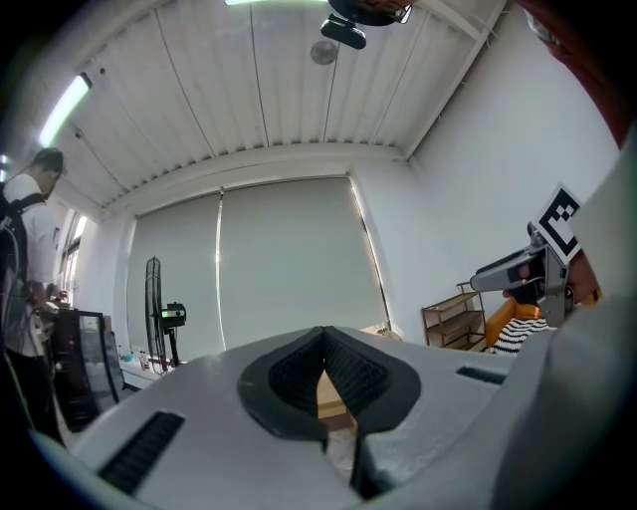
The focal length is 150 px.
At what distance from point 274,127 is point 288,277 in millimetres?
1735

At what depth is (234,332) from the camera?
4.230 ft

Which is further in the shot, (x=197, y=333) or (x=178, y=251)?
(x=178, y=251)

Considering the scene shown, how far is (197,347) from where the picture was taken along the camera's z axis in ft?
3.881

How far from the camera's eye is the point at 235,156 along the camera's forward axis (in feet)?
5.180

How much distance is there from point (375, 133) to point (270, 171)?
1.538 m

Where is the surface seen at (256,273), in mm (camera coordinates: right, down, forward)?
(-646, 217, 1485)

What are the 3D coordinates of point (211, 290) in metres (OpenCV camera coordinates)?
(-1.141, 0.404, 1.381)

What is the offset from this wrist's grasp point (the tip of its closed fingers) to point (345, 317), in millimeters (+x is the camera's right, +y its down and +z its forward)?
(270, 604, 1331)

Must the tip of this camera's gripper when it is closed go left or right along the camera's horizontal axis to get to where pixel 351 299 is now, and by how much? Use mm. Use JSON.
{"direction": "right", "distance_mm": 338}

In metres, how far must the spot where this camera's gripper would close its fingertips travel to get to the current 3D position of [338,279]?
1.472

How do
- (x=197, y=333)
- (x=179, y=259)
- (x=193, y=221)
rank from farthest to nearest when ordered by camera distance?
(x=193, y=221), (x=179, y=259), (x=197, y=333)

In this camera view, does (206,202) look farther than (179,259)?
Yes

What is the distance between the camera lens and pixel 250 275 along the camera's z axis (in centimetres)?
147.4

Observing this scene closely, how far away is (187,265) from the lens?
4.665ft

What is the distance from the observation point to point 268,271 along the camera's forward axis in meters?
1.504

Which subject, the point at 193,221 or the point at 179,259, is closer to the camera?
the point at 179,259

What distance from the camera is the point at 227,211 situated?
1.660 metres

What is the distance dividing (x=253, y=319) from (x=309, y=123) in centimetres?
227.0

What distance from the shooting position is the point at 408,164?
197.9 centimetres

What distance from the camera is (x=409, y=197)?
1750 mm

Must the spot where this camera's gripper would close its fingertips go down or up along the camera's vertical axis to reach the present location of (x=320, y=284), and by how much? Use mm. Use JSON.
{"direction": "down", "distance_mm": 273}

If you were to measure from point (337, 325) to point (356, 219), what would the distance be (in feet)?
4.023

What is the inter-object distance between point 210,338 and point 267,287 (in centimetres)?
83.4

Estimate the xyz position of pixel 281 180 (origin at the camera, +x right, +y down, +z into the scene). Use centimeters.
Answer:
(-49.3, -95.2, 184.5)

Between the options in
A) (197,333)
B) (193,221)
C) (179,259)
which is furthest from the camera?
(193,221)

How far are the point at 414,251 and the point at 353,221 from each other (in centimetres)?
78.5
